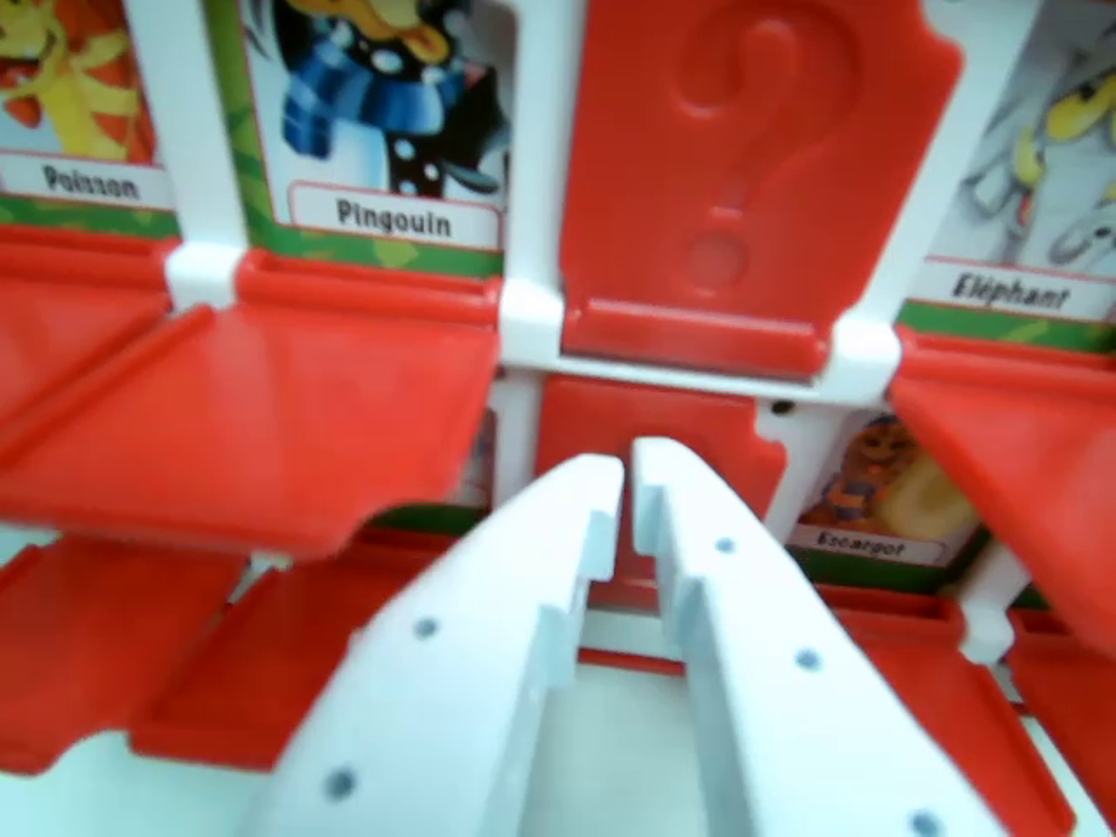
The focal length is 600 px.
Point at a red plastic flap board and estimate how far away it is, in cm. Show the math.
Position in the image: (754, 135)
Opposite edges: (573, 158), (904, 195)
Span in the image = sqrt((904 - 573)^2 + (195 - 158)^2) = 333 px
Actual span: about 2.6 cm
Distance from the camera = focal length * actual span / span in the image = 600 * 2.6 / 333 = 4.7 cm
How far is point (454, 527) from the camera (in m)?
0.086
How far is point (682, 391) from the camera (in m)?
0.061
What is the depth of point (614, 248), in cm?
5.3
